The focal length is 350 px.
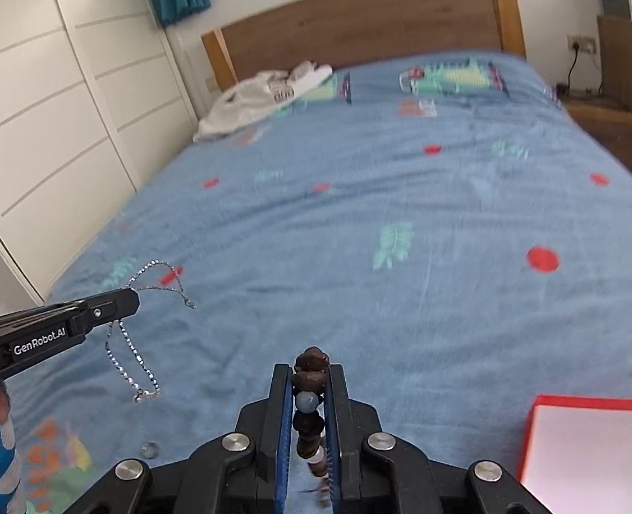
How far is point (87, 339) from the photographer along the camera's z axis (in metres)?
0.46

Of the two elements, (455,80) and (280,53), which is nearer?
(455,80)

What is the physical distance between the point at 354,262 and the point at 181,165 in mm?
918

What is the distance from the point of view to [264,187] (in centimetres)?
71.2

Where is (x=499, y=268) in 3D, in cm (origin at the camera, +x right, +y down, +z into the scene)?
(21.7, 1.0, 36.9)

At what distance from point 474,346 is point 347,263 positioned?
20.1cm

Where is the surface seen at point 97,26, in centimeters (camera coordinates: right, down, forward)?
(-101.8, -113.5, 113.0)

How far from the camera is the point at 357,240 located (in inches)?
19.04

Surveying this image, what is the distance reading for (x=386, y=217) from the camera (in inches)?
20.19

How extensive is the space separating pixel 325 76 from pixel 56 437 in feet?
4.63

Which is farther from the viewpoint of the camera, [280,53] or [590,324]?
[280,53]

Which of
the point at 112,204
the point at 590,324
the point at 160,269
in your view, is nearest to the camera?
the point at 590,324

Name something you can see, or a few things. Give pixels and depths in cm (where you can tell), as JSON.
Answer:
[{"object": "chain", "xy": [131, 351]}, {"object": "red box", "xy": [623, 406]}, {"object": "bedspread", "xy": [413, 239], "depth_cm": 45.5}]

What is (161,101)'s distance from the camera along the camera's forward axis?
5.337 feet

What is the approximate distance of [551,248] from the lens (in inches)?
14.63

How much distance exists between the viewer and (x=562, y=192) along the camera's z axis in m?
0.46

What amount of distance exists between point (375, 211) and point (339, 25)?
4.307ft

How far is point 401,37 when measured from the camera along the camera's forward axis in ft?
4.33
